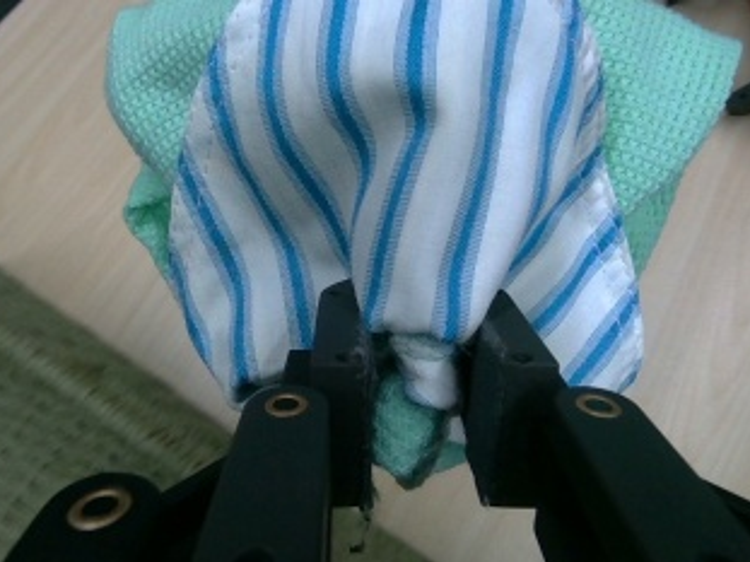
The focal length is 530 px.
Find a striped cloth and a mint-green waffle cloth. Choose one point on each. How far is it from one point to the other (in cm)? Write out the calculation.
Striped cloth: at (394, 165), depth ≈ 8.2 cm
Mint-green waffle cloth: at (666, 61), depth ≈ 10.1 cm
Offset in the image plane ≈ 6.0 cm
Depth offset = 10.1 - 8.2 = 1.9 cm
Total distance = sqrt(offset in the image plane^2 + depth offset^2) = sqrt(6.0^2 + 1.9^2) = 6.3 cm
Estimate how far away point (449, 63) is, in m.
0.08
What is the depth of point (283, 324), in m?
0.10
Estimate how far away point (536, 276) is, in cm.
9.8
